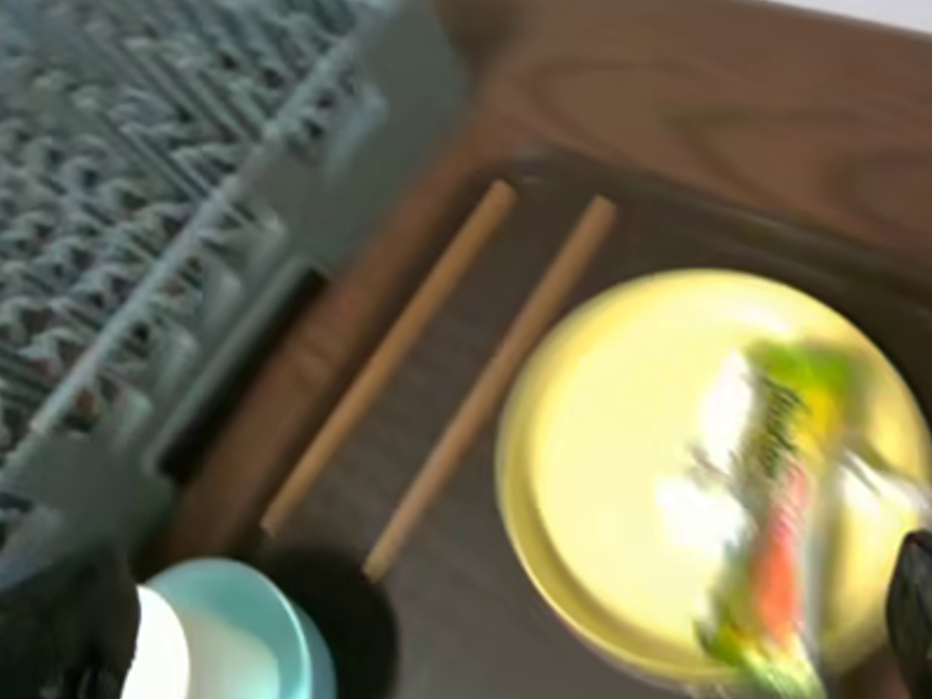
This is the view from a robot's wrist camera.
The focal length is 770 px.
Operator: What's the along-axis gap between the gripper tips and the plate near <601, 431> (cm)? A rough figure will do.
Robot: 25 cm
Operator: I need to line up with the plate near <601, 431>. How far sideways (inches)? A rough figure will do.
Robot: right by 2 in
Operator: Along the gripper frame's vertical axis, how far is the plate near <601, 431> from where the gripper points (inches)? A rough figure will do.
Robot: down by 5 in
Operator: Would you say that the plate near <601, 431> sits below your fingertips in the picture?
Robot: no
